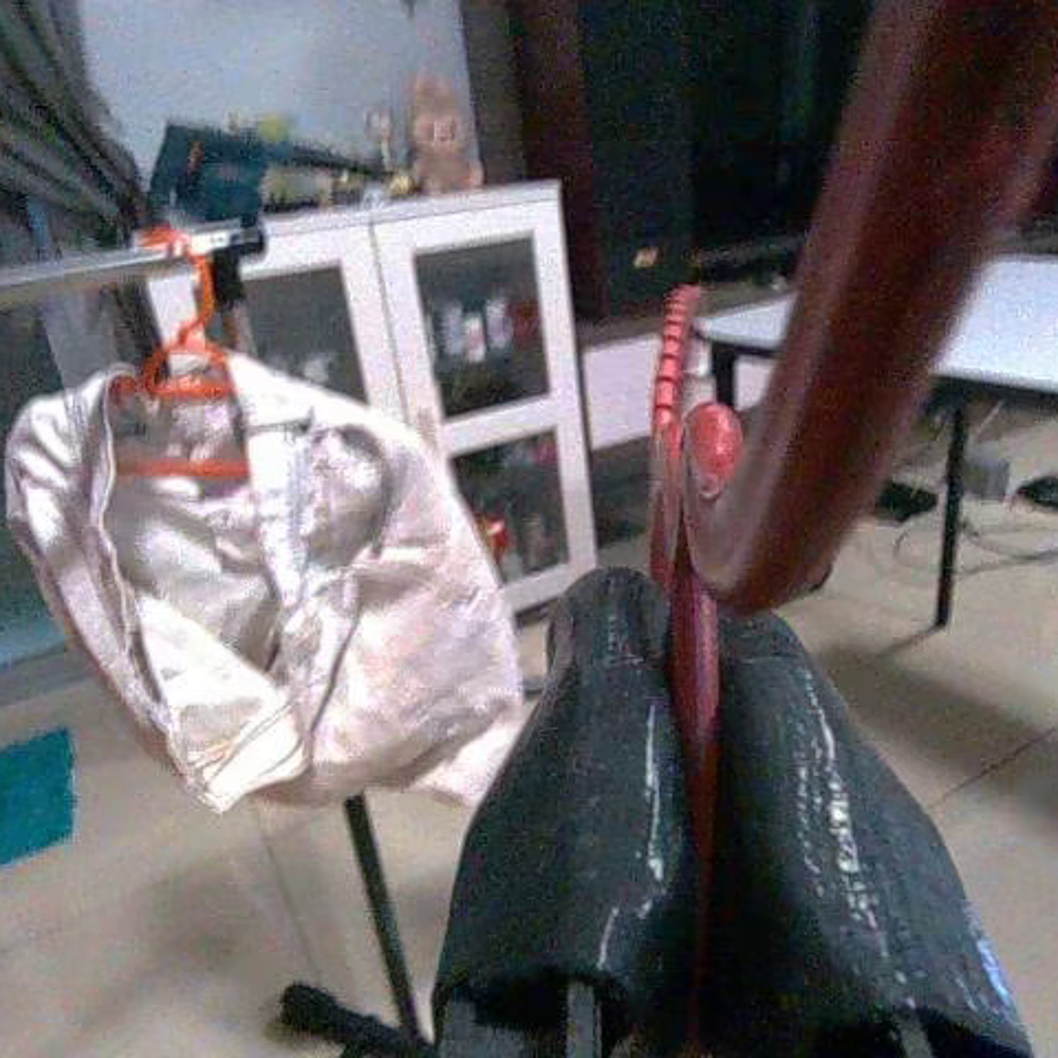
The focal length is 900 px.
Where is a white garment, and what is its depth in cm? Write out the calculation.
Position in the image: (239, 587)
Edges: (101, 673), (461, 501)
Apparent span = sqrt((461 - 101)**2 + (673 - 501)**2) = 399 px
True span ~ 28.5 cm
Depth = focal length * true span / apparent span = 900 * 28.5 / 399 = 64.3 cm
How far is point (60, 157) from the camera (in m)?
1.389
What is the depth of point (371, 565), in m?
0.671
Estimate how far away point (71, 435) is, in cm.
64.5
